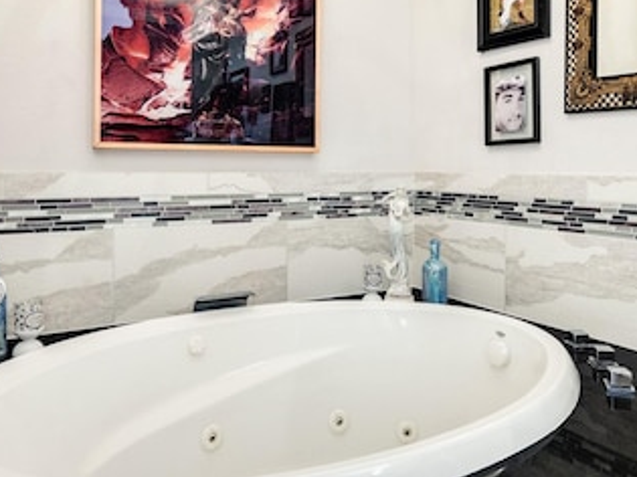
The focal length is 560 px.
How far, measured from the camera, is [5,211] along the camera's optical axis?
169 cm

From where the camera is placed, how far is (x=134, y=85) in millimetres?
1802

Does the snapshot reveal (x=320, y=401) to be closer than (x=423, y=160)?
Yes

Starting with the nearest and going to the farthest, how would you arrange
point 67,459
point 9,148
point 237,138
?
point 67,459
point 9,148
point 237,138

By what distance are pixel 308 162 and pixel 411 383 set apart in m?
0.88

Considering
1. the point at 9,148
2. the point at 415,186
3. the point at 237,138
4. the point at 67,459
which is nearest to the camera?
the point at 67,459

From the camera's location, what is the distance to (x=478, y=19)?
2.02 meters

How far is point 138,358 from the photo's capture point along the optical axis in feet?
5.35

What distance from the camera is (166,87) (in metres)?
1.86

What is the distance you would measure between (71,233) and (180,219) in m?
0.34

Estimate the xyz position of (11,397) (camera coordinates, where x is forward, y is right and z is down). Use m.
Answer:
(1.34, -0.69, 0.35)

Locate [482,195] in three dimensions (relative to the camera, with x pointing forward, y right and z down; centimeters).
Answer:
(209, 61, -17)

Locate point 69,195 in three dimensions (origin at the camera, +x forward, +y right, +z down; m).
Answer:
(1.77, -0.77, -0.14)

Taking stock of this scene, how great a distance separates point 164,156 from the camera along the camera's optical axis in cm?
191

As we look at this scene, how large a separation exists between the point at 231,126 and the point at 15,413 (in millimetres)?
1088

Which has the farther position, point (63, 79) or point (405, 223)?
point (405, 223)

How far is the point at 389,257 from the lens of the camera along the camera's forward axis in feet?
7.76

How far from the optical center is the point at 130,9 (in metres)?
1.76

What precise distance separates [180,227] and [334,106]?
769mm

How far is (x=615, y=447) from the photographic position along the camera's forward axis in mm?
1133

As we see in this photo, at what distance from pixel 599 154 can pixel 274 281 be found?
1189 millimetres

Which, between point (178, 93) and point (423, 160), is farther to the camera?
point (423, 160)

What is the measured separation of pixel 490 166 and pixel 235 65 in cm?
100
